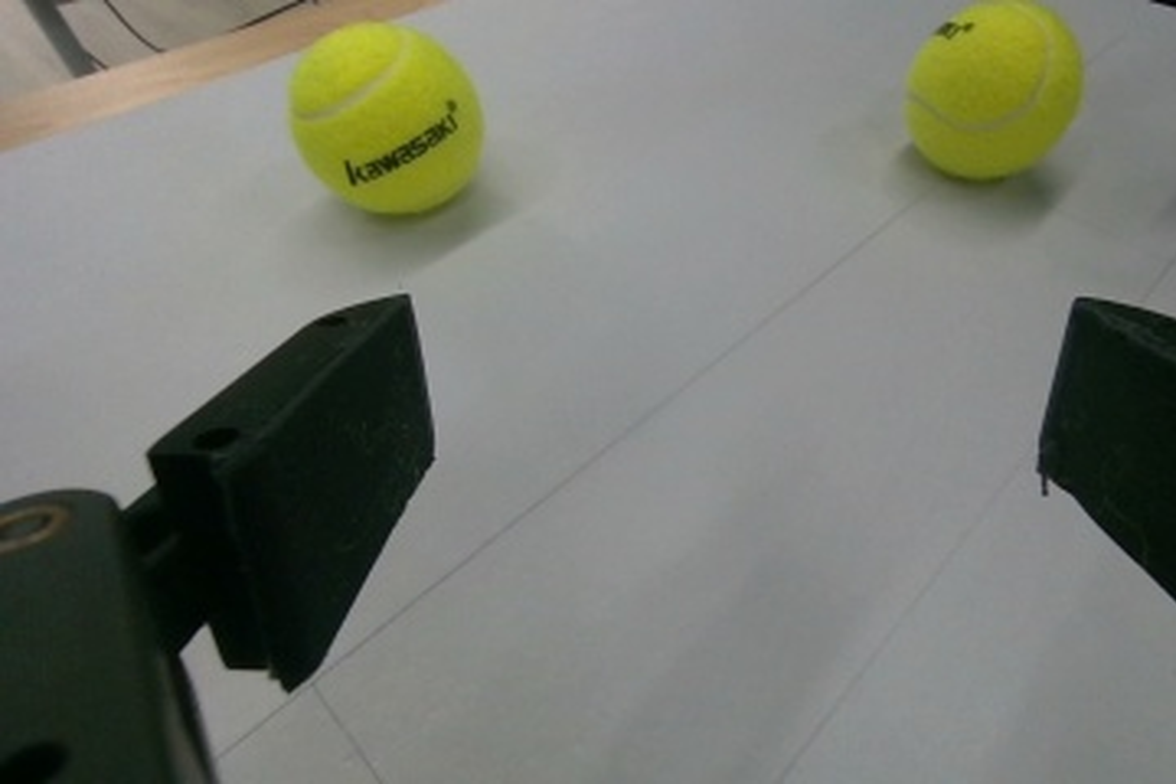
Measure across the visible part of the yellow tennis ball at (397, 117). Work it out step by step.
Actual span ≈ 6.2 cm
Opposite edges: (292, 117), (481, 117)
Apparent span = 481 − 292 = 189 px
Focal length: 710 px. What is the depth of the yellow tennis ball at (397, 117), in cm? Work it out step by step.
Distance = focal length × actual span / apparent span = 710 × 6.2 / 189 = 23.3 cm
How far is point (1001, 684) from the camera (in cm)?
16.9
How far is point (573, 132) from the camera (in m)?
0.321
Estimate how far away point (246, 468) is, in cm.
6.3
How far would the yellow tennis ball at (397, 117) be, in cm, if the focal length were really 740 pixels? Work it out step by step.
Distance = focal length × actual span / apparent span = 740 × 6.2 / 189 = 24.3 cm
